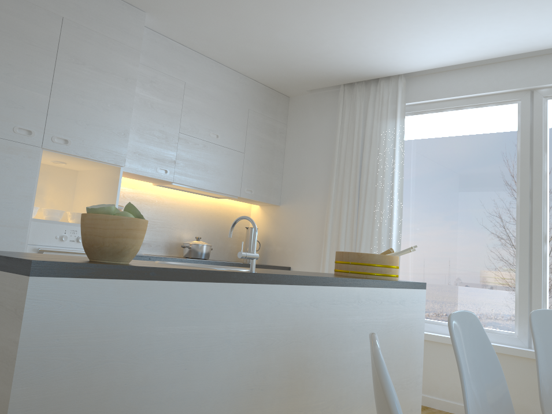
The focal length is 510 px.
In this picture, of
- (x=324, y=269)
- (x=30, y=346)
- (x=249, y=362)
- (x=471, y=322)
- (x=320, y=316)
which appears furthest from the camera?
(x=324, y=269)

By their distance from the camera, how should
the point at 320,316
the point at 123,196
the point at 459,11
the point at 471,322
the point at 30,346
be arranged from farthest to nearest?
the point at 123,196, the point at 459,11, the point at 320,316, the point at 471,322, the point at 30,346

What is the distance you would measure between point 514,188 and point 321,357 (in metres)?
2.46

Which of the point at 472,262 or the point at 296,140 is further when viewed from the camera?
the point at 296,140

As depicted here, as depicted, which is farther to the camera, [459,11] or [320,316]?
[459,11]

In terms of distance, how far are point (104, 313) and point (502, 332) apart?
3.29 m

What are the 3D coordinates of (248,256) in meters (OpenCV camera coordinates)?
(-0.10, 0.19, 1.94)

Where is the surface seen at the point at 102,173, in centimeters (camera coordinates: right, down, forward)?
(-126, -24, 368)

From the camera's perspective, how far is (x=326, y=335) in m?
2.26

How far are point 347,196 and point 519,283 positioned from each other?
5.13 ft

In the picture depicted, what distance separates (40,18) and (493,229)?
11.5ft

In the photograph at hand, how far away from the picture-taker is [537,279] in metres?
3.72

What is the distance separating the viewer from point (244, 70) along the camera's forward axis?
468 centimetres

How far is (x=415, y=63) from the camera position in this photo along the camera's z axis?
417cm

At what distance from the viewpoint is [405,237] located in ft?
14.5

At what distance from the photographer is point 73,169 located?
12.5 ft

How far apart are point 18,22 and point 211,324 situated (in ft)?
7.65

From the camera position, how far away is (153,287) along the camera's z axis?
1.54 metres

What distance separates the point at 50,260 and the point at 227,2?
2.59 metres

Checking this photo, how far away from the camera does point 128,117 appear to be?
356 centimetres

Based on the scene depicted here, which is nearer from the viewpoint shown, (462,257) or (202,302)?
(202,302)

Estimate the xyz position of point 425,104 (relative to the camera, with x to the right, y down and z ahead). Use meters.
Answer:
(1.30, -0.89, 4.42)

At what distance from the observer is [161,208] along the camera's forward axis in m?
4.53
